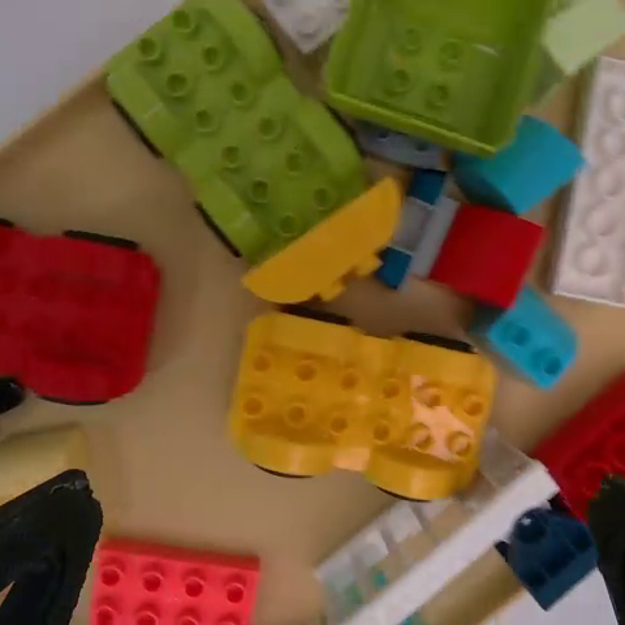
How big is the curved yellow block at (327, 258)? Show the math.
Physical size ≈ 5.6 cm
Endpoints: (267, 300), (400, 210)
Size in pixels = √((400 − 267)² + (300 − 210)²) = 161 px
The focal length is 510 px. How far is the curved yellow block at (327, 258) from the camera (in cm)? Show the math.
Depth = focal length × physical size ÷ size in pixels = 510 × 5.6 ÷ 161 = 17.7 cm
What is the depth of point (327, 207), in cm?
18.5
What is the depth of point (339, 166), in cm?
18.2
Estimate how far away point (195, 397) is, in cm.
21.0
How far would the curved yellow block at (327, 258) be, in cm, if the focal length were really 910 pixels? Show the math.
Depth = focal length × physical size ÷ size in pixels = 910 × 5.6 ÷ 161 = 31.7 cm
